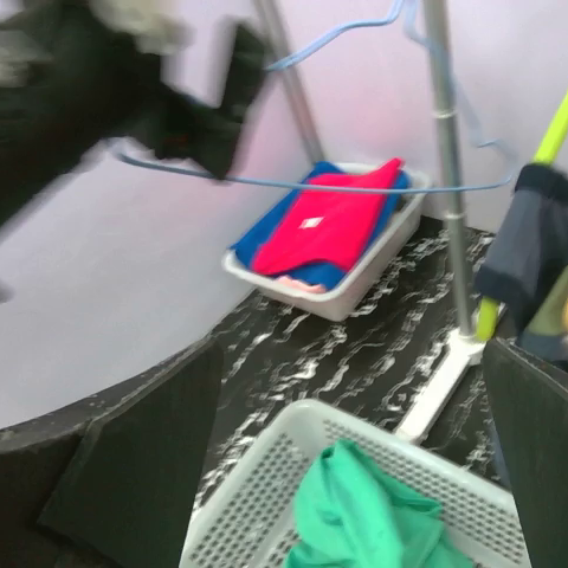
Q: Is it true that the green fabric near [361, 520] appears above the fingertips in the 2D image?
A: No.
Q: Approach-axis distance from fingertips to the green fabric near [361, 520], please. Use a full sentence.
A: The axial distance from the jaws to the green fabric near [361, 520] is 0.04 metres.
